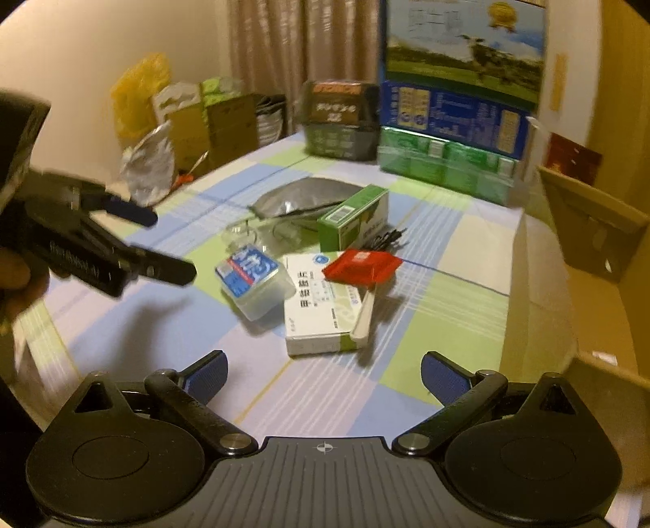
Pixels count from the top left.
Looking through the camera, point (299, 302) is about 27.8 cm away.
Point (124, 184) sits 135.3 cm from the camera.
The photo places point (527, 216) at a depth of 31.5 cm.
Seen from the camera, point (405, 274) lies at a depth of 34.8 cm.
The actual distance between point (226, 230) and point (286, 306) is close to 16.4 cm.
